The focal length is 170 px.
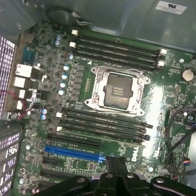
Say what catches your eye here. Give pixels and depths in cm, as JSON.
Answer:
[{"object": "motherboard", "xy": [165, 102], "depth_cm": 29.0}]

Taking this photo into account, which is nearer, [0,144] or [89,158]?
[0,144]

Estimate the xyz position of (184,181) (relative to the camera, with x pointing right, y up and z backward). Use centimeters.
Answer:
(16.0, -15.5, -30.0)

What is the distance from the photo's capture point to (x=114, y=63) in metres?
0.290

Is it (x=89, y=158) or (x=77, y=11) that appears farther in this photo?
(x=89, y=158)

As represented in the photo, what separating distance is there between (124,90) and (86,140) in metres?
0.106

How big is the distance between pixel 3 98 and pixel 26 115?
52 mm

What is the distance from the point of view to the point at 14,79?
26.4 centimetres

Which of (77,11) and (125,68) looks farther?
(125,68)

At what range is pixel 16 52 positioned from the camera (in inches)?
10.21

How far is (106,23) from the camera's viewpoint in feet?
0.851

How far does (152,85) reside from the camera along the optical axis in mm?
290

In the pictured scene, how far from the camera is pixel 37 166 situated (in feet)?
0.955

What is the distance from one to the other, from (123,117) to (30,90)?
16.2 cm

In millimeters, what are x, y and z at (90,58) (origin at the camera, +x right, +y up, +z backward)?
(-12, 66, -290)

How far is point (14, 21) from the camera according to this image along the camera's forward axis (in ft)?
0.699

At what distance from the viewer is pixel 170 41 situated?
0.879 feet

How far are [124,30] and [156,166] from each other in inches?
9.28
